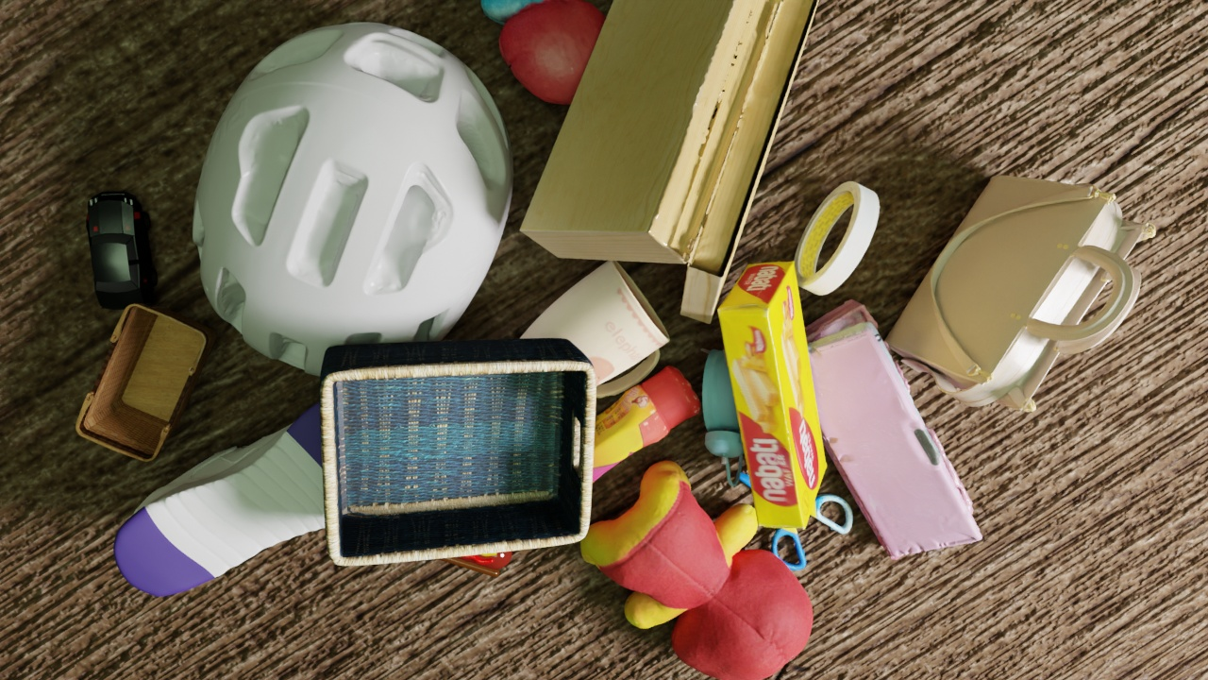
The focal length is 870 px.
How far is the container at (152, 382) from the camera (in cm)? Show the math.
Edge pixels: (171, 315), (115, 450)
Physical size ~ 11.5 cm
Size in pixels = sqrt((171 - 115)**2 + (450 - 315)**2) = 146 px
Depth = focal length * physical size / size in pixels = 870 * 11.5 / 146 = 68.5 cm
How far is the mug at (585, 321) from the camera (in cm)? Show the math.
Edge pixels: (527, 338), (614, 261)
Physical size ~ 9.6 cm
Size in pixels = sqrt((614 - 527)**2 + (338 - 261)**2) = 116 px
Depth = focal length * physical size / size in pixels = 870 * 9.6 / 116 = 72.0 cm
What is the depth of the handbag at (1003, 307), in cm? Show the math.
Edge pixels: (1100, 189), (957, 399)
Physical size ~ 19.9 cm
Size in pixels = sqrt((1100 - 957)**2 + (399 - 189)**2) = 254 px
Depth = focal length * physical size / size in pixels = 870 * 19.9 / 254 = 68.2 cm
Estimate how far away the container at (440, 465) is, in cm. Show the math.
Edge pixels: (322, 451), (593, 451)
Physical size ~ 19.7 cm
Size in pixels = 593 - 322 = 271 px
Depth = focal length * physical size / size in pixels = 870 * 19.7 / 271 = 63.2 cm
